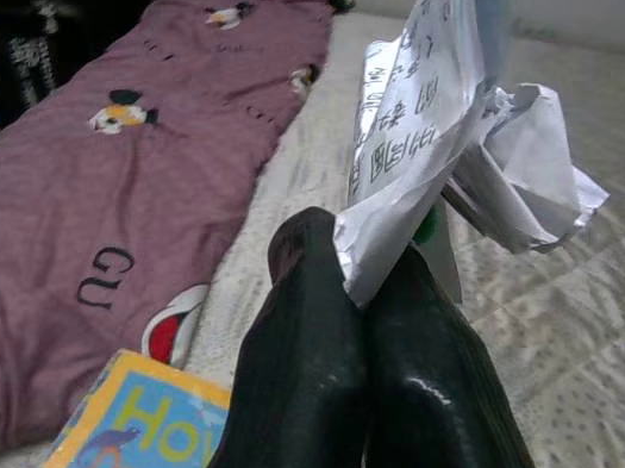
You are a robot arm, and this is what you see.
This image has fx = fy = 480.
* **direct distance the surface at (124, 74)–the surface at (344, 22):** 60cm.
* **distance between the surface at (306, 97) and the surface at (243, 58):** 15cm.
* **deeper object, the surface at (241, 13) vs the surface at (131, 467):** The surface at (241, 13).
* **the surface at (166, 219)/the surface at (243, 58) farther from lens:** The surface at (243, 58).
* **3D distance between the surface at (131, 467) and the surface at (241, 13):** 94cm.
